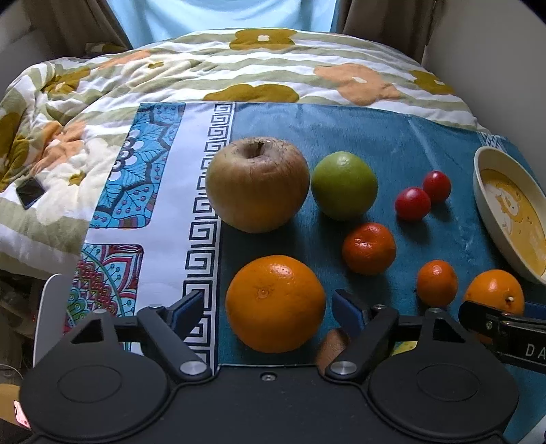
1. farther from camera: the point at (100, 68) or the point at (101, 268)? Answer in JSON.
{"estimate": "point at (100, 68)"}
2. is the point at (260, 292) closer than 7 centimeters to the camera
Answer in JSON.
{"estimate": false}
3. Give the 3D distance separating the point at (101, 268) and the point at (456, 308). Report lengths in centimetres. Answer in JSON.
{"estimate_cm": 30.5}
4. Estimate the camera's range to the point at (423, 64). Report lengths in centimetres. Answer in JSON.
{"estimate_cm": 100.2}
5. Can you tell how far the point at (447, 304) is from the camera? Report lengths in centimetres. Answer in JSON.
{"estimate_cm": 15.7}
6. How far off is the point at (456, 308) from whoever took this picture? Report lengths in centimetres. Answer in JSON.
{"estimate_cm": 16.9}
